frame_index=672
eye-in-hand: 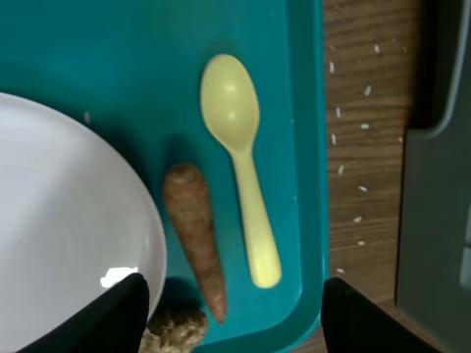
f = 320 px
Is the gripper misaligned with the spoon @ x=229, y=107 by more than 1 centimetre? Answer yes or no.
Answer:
yes
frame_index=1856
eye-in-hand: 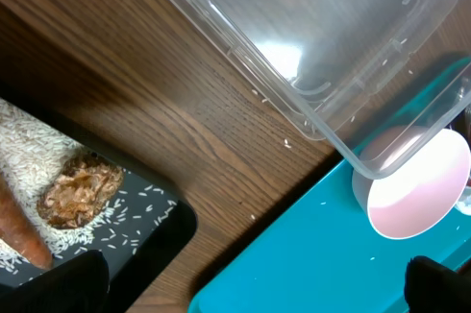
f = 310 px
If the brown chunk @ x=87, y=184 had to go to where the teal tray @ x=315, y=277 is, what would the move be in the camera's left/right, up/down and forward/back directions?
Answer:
19.0 centimetres right, then 12.5 centimetres down, then 15.8 centimetres forward
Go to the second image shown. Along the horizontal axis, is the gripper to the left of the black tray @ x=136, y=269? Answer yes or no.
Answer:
no
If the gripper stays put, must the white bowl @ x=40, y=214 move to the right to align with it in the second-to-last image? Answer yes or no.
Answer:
yes
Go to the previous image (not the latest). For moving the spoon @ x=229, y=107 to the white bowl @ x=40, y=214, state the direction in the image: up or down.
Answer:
down
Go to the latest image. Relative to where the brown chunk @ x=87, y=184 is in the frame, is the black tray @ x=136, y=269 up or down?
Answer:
down
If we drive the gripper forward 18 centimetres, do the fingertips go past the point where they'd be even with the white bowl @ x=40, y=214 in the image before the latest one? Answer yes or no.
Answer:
yes
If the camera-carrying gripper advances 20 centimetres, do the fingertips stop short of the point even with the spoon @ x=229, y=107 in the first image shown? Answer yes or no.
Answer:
no
